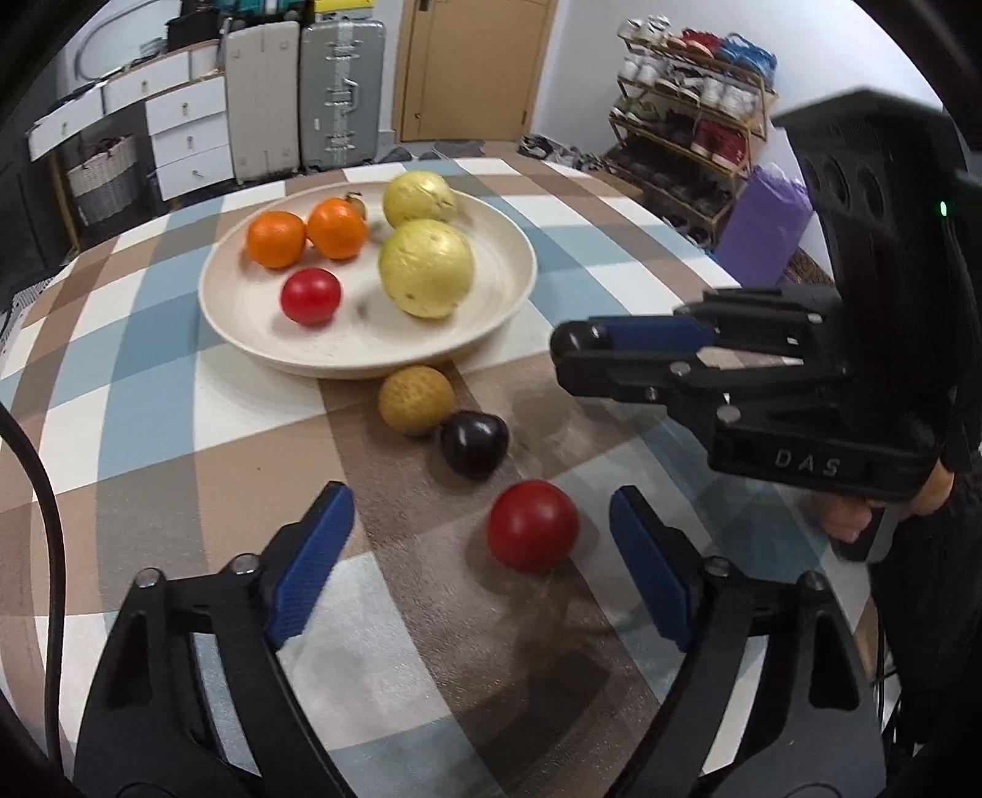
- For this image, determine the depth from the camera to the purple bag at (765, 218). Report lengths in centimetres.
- The depth is 109.9 cm.
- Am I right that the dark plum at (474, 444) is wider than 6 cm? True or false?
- False
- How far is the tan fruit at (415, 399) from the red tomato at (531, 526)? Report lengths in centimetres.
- Straight line: 7.3 cm.
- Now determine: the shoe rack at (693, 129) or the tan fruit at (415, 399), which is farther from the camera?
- The shoe rack is the more distant one.
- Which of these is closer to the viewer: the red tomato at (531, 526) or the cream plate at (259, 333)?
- The closer one is the red tomato.
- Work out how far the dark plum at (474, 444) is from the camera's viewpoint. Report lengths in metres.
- Roughly 0.159 m from the viewpoint.
